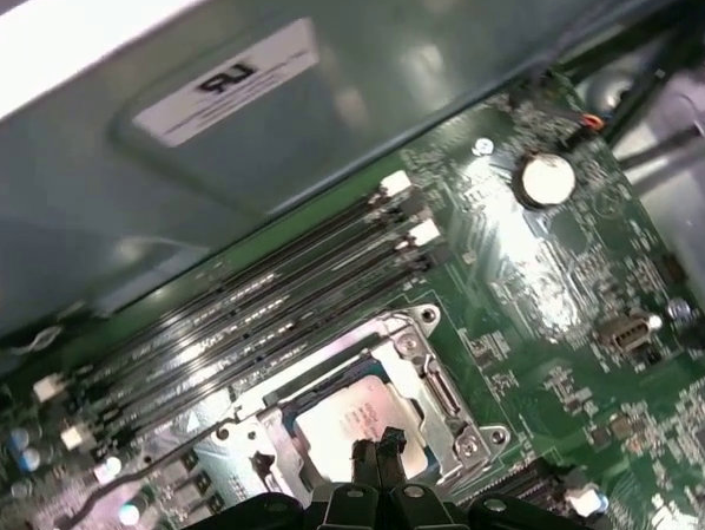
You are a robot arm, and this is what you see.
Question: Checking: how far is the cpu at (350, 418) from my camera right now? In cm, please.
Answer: Roughly 17.8 cm.

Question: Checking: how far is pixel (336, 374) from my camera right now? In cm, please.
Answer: Roughly 18.3 cm.

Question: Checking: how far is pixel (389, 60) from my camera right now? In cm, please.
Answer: Roughly 10.4 cm.

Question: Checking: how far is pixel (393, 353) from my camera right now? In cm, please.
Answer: Roughly 18.1 cm.

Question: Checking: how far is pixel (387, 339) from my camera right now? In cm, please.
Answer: Roughly 18.2 cm.

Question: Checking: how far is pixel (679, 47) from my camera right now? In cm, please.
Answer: Roughly 19.4 cm.

